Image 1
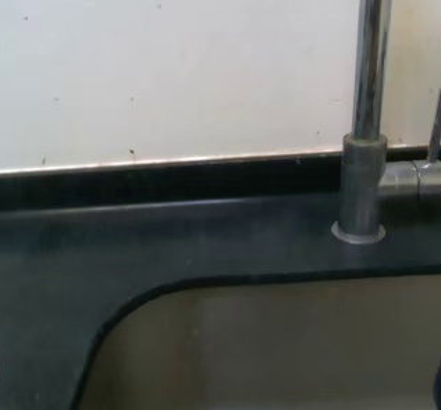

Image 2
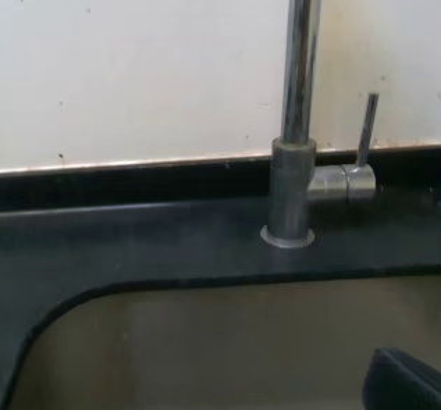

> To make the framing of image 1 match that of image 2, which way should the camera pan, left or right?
Right
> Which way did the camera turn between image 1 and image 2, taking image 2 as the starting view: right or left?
Left
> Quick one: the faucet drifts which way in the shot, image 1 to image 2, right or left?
Left
